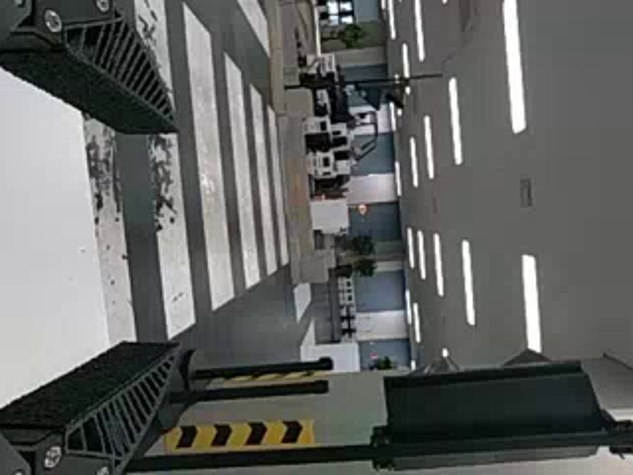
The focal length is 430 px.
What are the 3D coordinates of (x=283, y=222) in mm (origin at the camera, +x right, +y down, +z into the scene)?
(-476, -218, 6357)

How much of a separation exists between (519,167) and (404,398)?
3.26 meters

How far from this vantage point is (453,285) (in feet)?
24.20

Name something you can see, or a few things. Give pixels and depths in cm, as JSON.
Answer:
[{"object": "grey ceiling", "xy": [616, 179], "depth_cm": 253.5}]

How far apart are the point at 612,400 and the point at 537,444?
1154mm

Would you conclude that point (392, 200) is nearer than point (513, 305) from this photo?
No

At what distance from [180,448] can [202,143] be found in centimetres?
208.2

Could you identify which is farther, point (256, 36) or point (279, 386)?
point (256, 36)

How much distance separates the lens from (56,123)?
566 millimetres

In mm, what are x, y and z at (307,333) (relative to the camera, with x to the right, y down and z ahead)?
(-154, 1710, 7669)

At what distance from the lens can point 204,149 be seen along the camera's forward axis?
10.808ft

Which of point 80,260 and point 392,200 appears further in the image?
point 392,200

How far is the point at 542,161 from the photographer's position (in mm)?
3524

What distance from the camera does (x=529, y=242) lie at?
3937 millimetres

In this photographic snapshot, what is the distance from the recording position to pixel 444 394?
4.957 feet

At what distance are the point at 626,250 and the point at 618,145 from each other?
630mm

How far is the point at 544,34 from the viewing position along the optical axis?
3.31 metres

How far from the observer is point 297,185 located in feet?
23.80
